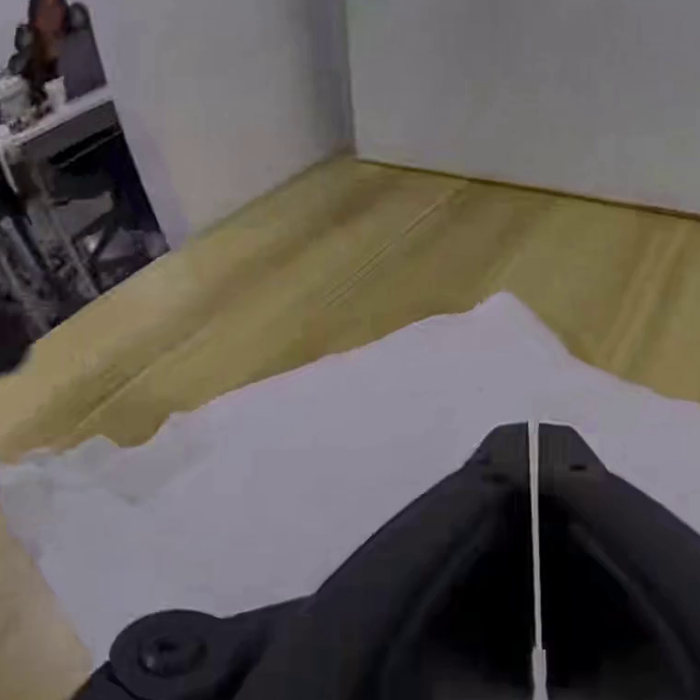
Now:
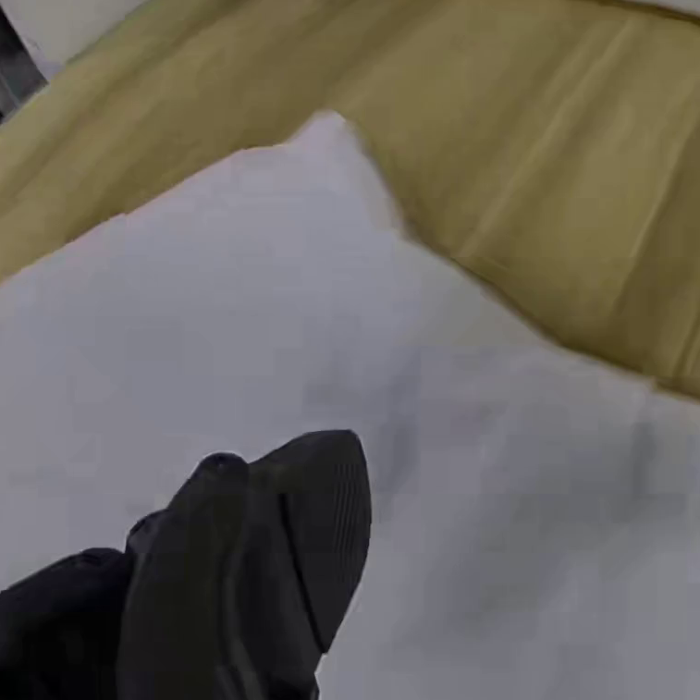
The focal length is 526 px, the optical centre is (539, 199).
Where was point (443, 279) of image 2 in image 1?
[603, 387]
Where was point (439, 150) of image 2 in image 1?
[576, 315]
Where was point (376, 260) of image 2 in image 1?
[557, 378]
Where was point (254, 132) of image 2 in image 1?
[431, 301]
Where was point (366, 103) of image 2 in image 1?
[514, 285]
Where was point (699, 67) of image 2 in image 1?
out of view
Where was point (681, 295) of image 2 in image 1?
out of view
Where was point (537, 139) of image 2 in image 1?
[638, 307]
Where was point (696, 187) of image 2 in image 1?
out of view
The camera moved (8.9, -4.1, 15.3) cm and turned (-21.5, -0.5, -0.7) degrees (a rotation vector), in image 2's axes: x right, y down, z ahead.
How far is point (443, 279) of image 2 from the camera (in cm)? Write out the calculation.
Same point in image 1: (603, 387)
Lens distortion: too large to triangulate
Depth by eye: about 22.4 cm
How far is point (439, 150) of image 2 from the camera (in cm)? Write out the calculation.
Same point in image 1: (576, 315)
Lens distortion: small
Corrected for the turn = (576, 315) rotated by (21.5, 0.5, 0.7) degrees = (580, 116)
Parallax in x = 580 - 439 = 141 px
Pixels from centre = 580 - 539 = 41 px
Depth = (focal length * move right - pixels from centre * move ahead) / parallax = (526 * 8.9 - 41 * 15.3) / 141 = (4681.4 - 627.3) / 141 = 4054.1 / 141 = 28.8 cm
